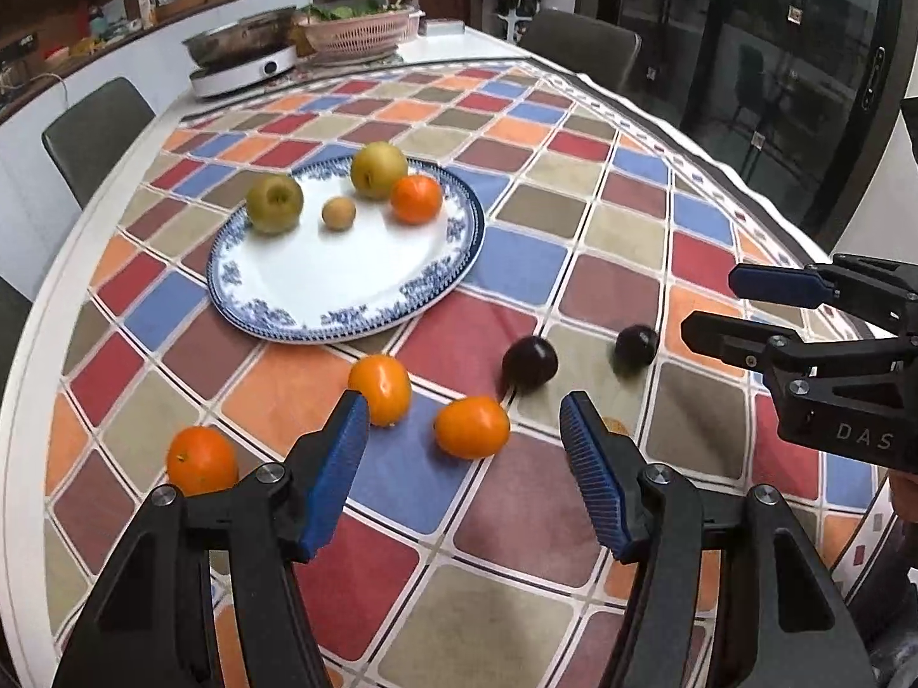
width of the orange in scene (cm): 4.2
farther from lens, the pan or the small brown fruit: pan
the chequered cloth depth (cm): 27.9
